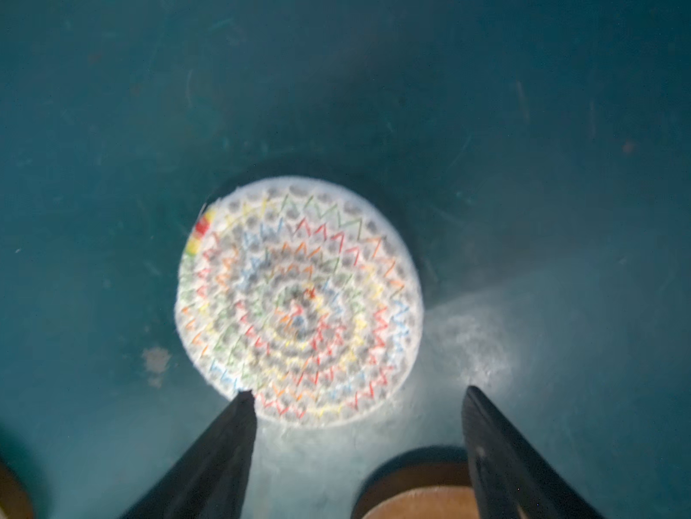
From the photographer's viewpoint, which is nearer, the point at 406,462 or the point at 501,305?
the point at 501,305

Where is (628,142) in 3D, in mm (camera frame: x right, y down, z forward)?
(93, -36, 91)

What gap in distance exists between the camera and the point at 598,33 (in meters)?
0.083

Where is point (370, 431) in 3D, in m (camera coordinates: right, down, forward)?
(0.012, 0.077, 0.144)

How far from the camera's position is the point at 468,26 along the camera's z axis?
0.087 m

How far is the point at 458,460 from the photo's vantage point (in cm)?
14.1

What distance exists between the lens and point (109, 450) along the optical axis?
17.4cm

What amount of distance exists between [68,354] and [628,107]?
25.8cm

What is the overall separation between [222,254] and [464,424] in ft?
0.344

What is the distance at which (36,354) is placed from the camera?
0.159 metres

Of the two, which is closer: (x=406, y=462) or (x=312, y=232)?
(x=312, y=232)

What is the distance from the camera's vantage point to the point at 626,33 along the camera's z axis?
8.2cm

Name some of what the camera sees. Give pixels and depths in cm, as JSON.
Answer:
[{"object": "beige woven coaster", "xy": [299, 300], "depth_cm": 12.2}]

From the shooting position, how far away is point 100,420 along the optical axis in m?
0.167

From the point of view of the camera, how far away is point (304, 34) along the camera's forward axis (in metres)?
0.095

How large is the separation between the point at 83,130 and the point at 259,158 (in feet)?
0.244

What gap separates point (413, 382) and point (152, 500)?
9.9 cm

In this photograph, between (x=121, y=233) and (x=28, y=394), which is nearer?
(x=121, y=233)
